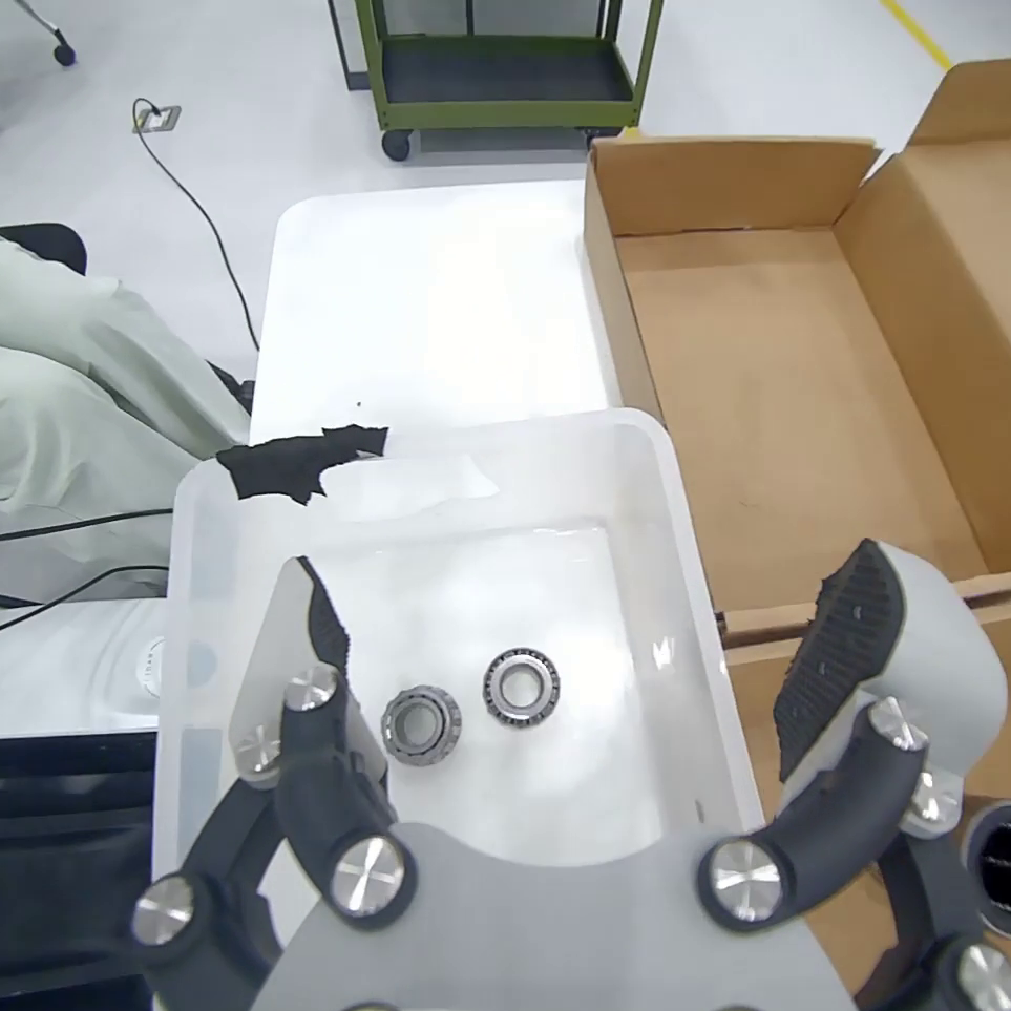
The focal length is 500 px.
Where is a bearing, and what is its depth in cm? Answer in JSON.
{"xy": [420, 728], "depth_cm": 24.6}
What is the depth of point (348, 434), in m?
0.19
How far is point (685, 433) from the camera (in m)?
0.31
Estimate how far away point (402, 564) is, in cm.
27.8
